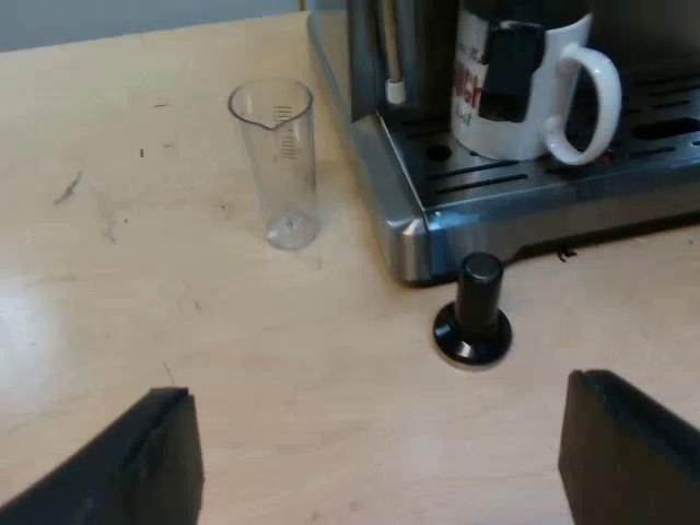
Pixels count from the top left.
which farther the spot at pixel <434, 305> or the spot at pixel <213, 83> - The spot at pixel <213, 83>
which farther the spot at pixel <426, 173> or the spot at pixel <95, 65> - The spot at pixel <95, 65>
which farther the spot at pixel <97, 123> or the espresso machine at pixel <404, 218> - The spot at pixel <97, 123>
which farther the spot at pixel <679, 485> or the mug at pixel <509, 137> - The mug at pixel <509, 137>
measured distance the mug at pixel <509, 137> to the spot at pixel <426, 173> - 0.06 meters
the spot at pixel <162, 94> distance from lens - 0.61 meters
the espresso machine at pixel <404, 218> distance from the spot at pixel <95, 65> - 0.40 meters
